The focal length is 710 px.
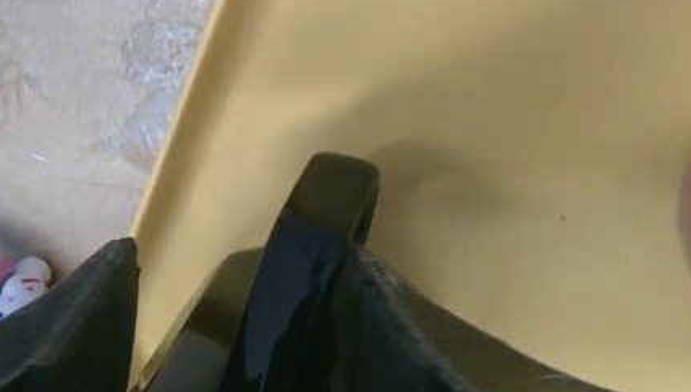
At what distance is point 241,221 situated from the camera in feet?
0.65

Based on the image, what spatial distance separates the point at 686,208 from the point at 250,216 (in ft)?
0.34

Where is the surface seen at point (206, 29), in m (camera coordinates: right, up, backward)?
(-0.033, 0.039, -0.162)

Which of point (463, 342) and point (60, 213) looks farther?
point (60, 213)

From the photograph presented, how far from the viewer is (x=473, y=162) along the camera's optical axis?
174 millimetres

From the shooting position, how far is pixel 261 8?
167mm

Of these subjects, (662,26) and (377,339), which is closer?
(377,339)

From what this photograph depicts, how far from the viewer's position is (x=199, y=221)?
0.20 meters

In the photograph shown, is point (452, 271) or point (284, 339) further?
point (452, 271)

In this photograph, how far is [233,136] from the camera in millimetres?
186

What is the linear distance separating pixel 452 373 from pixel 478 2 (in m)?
0.10

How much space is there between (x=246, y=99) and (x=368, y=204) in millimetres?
47

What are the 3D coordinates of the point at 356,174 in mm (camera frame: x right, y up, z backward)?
(2, 5, -160)

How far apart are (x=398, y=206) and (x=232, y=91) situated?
2.05 inches

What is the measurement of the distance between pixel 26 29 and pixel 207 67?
6.4cm

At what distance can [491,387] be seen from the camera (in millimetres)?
77

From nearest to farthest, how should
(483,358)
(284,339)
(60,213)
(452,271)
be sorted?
(483,358) → (284,339) → (452,271) → (60,213)

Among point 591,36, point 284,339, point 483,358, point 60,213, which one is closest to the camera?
point 483,358

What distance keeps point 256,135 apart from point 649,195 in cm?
9.3

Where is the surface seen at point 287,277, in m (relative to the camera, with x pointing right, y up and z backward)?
(-0.012, -0.016, -0.139)

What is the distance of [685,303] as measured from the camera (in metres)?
0.18

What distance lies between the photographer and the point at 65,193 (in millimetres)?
214

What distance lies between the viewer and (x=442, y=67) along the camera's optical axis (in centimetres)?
16.5
